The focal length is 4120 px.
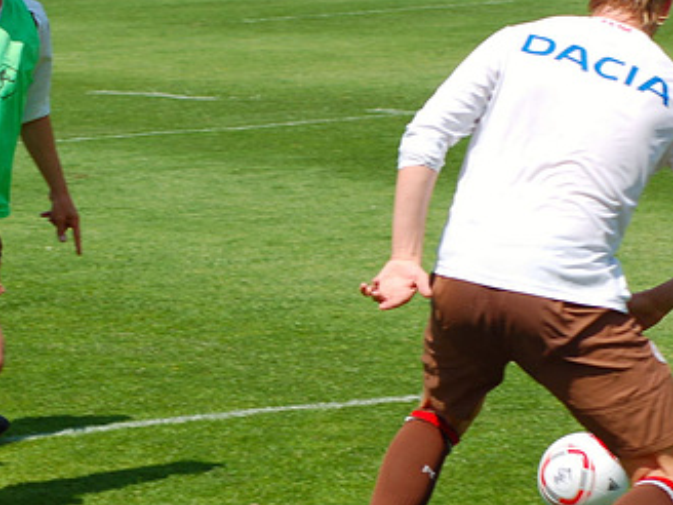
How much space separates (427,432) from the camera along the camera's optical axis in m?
9.83

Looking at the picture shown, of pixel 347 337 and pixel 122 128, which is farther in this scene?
pixel 122 128

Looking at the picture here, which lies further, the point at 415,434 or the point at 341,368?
the point at 341,368

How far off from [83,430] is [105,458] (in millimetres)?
768

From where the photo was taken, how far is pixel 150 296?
60.1ft

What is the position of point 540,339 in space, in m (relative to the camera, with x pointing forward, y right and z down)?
(9.27, 0.46, 0.20)

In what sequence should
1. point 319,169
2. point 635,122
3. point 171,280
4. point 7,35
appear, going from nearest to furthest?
1. point 635,122
2. point 7,35
3. point 171,280
4. point 319,169

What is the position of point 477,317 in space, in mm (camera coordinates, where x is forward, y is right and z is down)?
(9340, 318, 146)

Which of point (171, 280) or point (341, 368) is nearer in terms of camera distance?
point (341, 368)

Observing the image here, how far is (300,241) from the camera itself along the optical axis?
2055cm

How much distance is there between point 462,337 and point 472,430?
425cm

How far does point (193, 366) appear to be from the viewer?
15.7m

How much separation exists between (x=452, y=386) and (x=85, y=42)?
31.7m

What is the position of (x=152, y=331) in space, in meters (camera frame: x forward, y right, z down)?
(16.96, -0.76, 0.33)

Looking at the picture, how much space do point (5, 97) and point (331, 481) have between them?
1628 millimetres

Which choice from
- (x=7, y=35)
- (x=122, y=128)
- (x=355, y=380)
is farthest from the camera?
(x=122, y=128)

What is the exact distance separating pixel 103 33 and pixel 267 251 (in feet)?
74.2

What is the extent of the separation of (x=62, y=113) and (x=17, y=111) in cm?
1916

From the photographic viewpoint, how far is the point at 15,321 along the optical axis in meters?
17.6

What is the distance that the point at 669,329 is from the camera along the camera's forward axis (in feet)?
54.9

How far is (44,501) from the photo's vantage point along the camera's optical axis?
41.0 ft

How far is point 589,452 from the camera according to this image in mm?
11283

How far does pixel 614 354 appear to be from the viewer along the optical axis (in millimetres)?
9234
